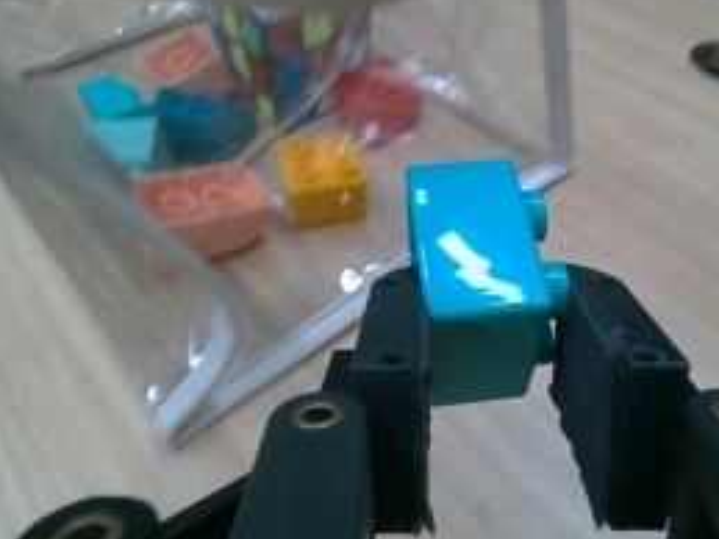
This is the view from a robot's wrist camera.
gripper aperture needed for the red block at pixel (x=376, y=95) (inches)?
1.5 in

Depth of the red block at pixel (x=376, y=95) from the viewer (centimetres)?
28.8 cm

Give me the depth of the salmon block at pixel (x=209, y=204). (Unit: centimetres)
23.1 cm

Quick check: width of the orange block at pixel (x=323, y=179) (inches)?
1.2 in

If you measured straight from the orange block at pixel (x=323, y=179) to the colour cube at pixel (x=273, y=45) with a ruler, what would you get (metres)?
0.068 m

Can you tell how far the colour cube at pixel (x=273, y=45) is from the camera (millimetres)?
260 mm

